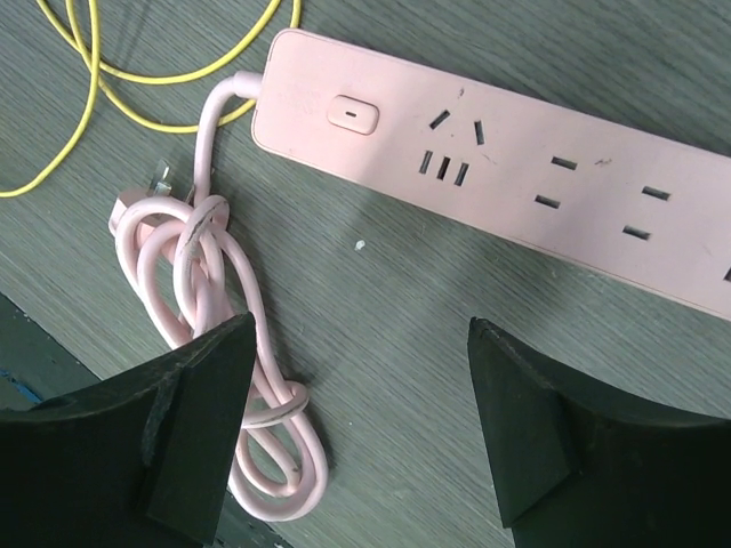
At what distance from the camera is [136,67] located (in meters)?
0.210

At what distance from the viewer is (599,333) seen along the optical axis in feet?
0.584

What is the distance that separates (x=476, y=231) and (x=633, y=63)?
0.253 feet

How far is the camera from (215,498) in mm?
114

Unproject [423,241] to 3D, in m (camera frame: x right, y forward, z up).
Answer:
(0.024, 0.190, 0.014)

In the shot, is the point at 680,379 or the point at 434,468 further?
the point at 434,468

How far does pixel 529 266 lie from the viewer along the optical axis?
7.05 inches

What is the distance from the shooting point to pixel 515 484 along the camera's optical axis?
10.1 cm

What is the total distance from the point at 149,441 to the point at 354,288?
0.444 ft

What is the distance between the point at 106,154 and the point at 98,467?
0.213 metres

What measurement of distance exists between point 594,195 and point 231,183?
0.509 feet

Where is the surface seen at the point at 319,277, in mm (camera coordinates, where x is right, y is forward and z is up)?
(-23, 212, -2)

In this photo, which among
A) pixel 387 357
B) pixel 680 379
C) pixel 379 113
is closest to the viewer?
pixel 379 113

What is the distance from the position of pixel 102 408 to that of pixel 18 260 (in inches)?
10.89

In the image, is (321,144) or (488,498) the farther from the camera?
(488,498)

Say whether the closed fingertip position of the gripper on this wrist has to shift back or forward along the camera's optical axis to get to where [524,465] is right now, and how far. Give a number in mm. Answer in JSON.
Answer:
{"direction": "back", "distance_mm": 54}

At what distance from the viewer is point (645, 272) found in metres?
0.137

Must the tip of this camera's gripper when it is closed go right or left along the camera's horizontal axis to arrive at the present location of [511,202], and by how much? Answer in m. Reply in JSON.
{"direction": "right", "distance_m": 0.049}

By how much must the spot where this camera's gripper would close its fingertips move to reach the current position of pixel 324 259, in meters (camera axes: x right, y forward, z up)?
(-0.017, 0.059, 0.024)

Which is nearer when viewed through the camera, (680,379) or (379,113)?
(379,113)

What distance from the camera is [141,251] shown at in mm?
191

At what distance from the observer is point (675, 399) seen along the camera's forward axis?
17.6 cm

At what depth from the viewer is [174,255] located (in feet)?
0.651

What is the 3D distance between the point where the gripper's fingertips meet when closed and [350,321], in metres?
0.065

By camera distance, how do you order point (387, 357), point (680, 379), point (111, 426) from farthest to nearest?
point (387, 357) → point (680, 379) → point (111, 426)

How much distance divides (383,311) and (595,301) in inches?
3.48

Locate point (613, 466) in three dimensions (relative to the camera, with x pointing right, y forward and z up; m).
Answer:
(0.034, 0.061, -0.027)
